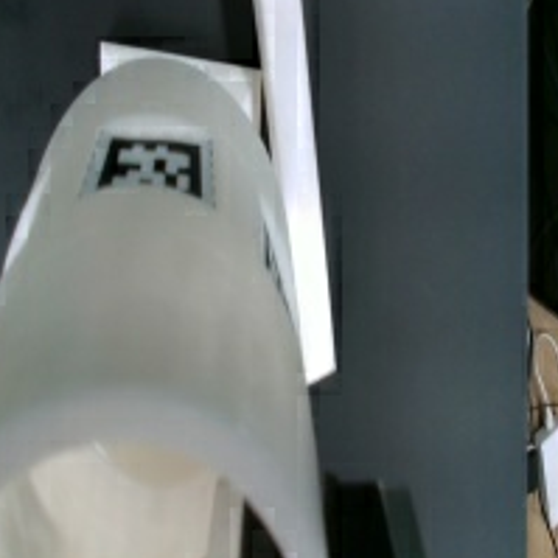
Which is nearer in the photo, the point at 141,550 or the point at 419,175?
the point at 141,550

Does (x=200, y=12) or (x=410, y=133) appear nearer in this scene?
(x=200, y=12)

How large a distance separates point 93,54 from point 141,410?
19.4cm

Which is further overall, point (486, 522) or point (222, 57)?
point (486, 522)

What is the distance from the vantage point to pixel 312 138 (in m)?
0.235

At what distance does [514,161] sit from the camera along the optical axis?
293 millimetres

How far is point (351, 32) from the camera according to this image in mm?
262

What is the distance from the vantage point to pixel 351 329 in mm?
290

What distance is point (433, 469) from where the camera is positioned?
31.8 cm

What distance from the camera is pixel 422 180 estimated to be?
28.3 centimetres

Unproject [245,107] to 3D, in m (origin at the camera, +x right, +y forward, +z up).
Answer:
(-0.018, 0.242, 0.053)

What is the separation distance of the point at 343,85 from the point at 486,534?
8.69 inches

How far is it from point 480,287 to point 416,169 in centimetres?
6.9

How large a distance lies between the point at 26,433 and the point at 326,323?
0.189 meters

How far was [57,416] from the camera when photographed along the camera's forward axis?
0.252ft

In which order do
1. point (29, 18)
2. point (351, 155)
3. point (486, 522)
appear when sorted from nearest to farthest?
point (29, 18)
point (351, 155)
point (486, 522)

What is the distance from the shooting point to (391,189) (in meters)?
0.281

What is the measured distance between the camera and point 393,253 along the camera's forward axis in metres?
0.287

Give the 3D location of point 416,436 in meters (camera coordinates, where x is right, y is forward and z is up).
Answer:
(0.096, 0.311, -0.062)

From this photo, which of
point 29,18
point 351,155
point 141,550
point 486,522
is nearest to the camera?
point 141,550

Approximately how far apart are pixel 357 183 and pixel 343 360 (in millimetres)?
66

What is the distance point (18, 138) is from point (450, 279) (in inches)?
10.42

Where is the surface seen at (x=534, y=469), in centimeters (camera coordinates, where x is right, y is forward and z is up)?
(73.2, 127.5, -30.8)
